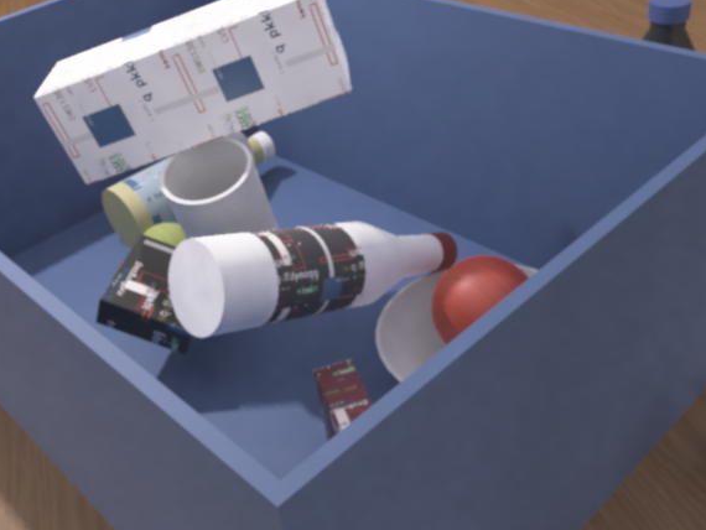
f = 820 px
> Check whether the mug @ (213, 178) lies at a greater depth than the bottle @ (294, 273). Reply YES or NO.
YES
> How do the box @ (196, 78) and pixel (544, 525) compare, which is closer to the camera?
pixel (544, 525)
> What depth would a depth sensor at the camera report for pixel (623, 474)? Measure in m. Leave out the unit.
0.525
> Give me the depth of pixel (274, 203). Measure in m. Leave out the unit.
0.847
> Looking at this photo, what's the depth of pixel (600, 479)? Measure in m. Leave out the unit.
0.496
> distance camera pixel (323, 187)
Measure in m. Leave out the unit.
0.862
